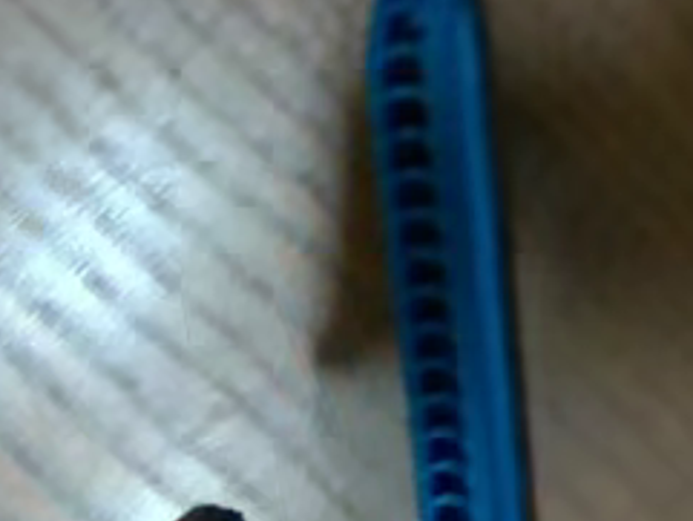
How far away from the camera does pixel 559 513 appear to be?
0.413 ft

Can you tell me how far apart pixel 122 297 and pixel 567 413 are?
0.06 m

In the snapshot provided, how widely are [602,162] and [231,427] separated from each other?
0.193ft

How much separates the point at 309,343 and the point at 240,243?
0.02 meters

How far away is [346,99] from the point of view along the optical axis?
111 mm

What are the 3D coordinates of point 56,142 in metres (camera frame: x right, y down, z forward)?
(-0.034, -0.014, 0.116)

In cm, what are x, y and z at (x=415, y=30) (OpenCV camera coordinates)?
(0.8, -2.5, 10.3)

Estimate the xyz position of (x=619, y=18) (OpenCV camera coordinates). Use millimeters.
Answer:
(32, -28, 105)

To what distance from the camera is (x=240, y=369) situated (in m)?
0.12

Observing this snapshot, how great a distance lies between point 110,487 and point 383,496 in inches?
1.43

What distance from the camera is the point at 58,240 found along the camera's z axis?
4.72 inches

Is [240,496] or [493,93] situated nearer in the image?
[493,93]

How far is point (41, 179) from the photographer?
118 mm

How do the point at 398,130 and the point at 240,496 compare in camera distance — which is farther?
the point at 240,496

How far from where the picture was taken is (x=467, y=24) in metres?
0.10

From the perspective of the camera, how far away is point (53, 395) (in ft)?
0.41

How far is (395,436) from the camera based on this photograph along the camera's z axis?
125 mm

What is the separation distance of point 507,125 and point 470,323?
0.02 m

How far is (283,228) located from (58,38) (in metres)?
0.03

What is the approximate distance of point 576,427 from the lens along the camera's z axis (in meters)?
0.12

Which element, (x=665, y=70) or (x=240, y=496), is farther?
(x=240, y=496)
